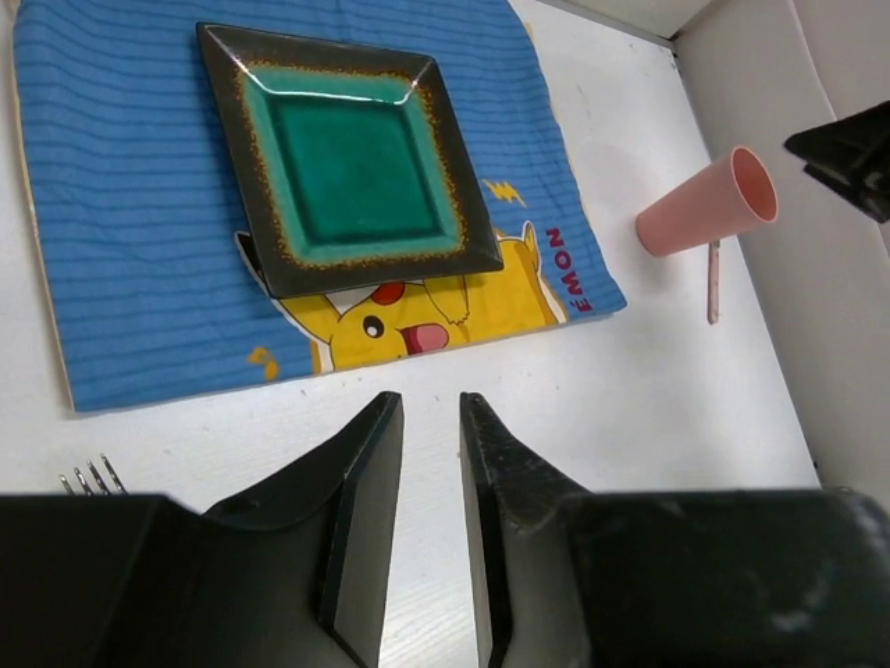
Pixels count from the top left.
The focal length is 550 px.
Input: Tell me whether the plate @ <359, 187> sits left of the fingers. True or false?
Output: True.
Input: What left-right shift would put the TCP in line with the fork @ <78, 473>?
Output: 18.9 centimetres to the left.
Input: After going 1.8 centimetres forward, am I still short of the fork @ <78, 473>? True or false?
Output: True.
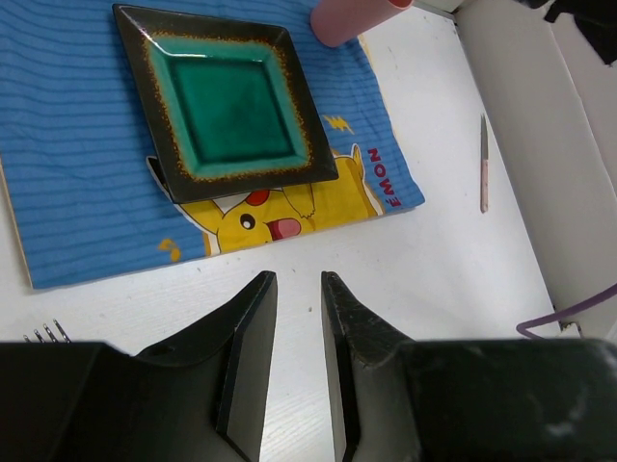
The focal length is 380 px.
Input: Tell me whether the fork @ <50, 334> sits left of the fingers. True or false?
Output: True.
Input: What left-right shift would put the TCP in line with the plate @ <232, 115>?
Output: 7.9 centimetres to the left.
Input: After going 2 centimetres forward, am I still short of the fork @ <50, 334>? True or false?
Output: True.
